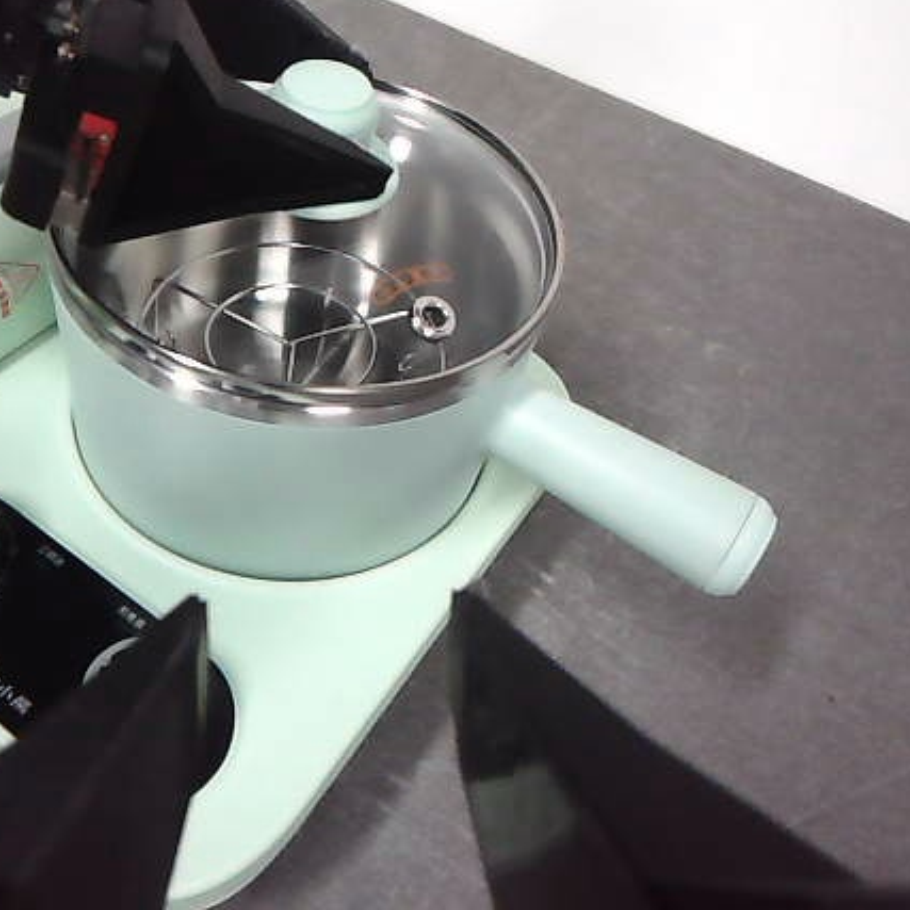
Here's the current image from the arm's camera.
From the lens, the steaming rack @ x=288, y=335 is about 34.0 centimetres away.
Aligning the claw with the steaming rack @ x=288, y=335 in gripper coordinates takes 1.4 centimetres to the left and 3.1 centimetres down.
